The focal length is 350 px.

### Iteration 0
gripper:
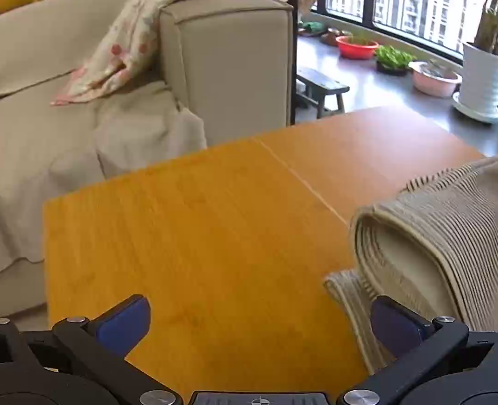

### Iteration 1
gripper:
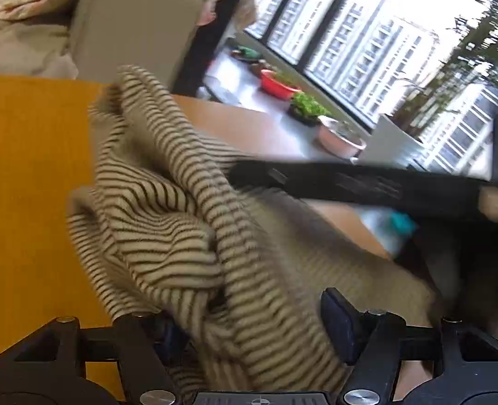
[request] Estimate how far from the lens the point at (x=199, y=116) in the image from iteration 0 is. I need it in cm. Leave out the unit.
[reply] 68.2
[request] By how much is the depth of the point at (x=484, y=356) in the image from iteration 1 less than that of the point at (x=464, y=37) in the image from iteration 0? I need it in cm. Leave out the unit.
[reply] 179.7
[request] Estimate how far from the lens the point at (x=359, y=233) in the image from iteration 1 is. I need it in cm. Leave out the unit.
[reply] 37.9
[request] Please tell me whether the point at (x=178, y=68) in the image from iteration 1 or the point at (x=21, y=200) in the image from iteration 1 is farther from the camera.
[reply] point at (x=178, y=68) in the image from iteration 1
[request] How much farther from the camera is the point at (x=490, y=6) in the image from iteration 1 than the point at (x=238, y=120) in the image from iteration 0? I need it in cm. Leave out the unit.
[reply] 60.2
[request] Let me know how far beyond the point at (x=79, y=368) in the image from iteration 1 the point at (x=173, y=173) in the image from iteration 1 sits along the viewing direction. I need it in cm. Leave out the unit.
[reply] 5.1
